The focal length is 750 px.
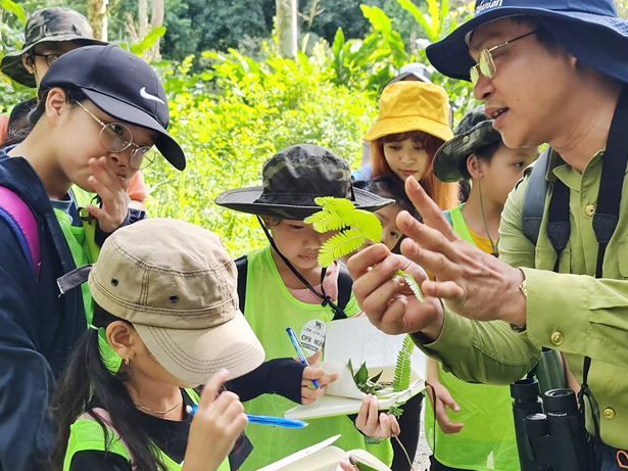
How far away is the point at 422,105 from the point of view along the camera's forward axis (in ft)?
11.3

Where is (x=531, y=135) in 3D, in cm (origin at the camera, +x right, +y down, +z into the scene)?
(51, -23, 175)

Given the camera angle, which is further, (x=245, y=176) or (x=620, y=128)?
(x=245, y=176)

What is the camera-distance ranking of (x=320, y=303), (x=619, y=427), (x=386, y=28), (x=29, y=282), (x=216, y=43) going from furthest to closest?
(x=216, y=43) → (x=386, y=28) → (x=320, y=303) → (x=29, y=282) → (x=619, y=427)

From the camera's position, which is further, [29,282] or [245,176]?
[245,176]

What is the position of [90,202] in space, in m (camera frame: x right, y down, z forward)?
(-0.76, -0.11, 2.64)

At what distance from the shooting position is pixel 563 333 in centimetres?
133

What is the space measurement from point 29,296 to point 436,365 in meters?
1.50

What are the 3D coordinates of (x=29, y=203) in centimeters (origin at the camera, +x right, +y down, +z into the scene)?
(-75, -8, 203)

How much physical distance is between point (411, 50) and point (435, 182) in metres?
8.01

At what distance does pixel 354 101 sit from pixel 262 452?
23.8 ft

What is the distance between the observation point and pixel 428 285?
1.35 metres

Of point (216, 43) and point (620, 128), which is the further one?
point (216, 43)

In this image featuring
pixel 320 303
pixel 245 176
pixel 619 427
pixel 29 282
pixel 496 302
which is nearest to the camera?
pixel 496 302

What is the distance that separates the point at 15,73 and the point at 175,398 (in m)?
2.58

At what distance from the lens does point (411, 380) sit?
89.7 inches

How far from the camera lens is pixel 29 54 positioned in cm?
354

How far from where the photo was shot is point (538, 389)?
196cm

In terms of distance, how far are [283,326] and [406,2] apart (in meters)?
7.56

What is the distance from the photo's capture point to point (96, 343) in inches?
67.6

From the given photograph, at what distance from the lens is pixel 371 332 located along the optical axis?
7.50 feet

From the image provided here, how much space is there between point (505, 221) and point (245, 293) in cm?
94

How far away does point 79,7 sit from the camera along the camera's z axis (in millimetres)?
27317
